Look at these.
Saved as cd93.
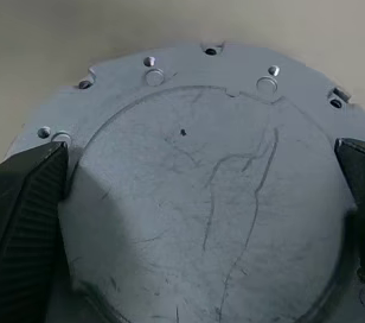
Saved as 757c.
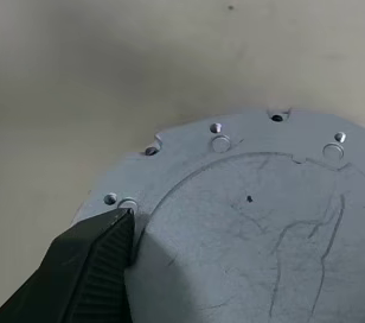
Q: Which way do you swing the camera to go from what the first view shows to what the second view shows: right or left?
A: Left.
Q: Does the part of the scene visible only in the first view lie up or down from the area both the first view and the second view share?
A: Down.
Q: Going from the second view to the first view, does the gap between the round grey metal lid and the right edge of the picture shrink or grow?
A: Grow.
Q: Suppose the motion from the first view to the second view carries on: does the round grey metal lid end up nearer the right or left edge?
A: Right.
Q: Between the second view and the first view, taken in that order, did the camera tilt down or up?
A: Down.
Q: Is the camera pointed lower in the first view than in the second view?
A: Yes.
